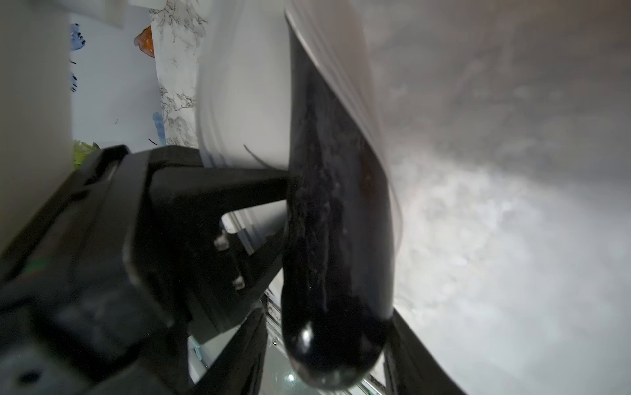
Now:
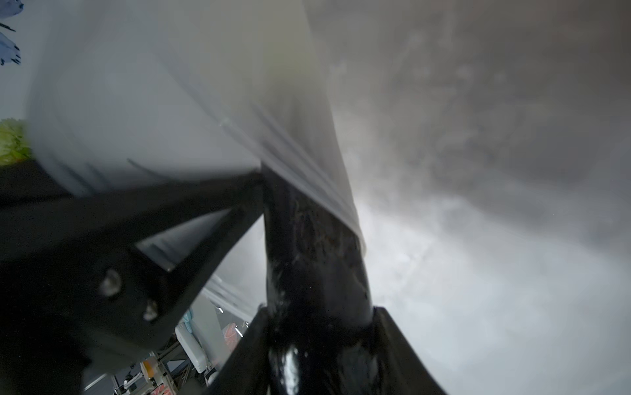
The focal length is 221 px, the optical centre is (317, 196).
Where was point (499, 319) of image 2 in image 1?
[561, 316]
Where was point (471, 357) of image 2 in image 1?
[531, 359]
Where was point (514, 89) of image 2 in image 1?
[568, 108]
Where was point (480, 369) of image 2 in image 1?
[542, 371]
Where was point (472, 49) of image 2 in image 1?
[528, 78]
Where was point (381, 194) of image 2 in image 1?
[437, 201]
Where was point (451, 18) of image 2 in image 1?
[509, 54]
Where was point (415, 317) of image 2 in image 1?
[470, 321]
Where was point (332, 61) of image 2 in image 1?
[394, 87]
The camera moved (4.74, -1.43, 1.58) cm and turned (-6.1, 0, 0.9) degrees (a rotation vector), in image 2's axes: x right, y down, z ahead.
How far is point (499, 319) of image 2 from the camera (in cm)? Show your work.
In image 1: (561, 316)
Lens distortion: small, but non-square pixels can throw off triangulation
Estimated depth ≈ 12.9 cm
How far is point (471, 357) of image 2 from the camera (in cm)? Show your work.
In image 1: (531, 359)
Lens distortion: small, but non-square pixels can throw off triangulation
Estimated depth ≈ 14.7 cm
